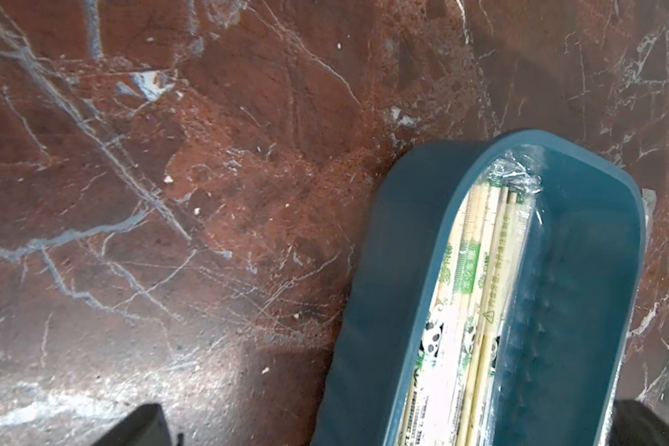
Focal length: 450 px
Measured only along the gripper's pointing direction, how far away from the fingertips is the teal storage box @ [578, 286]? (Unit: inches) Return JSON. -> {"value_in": 6.0}
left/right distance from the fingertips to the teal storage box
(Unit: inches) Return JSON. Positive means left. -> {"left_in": -4.6}
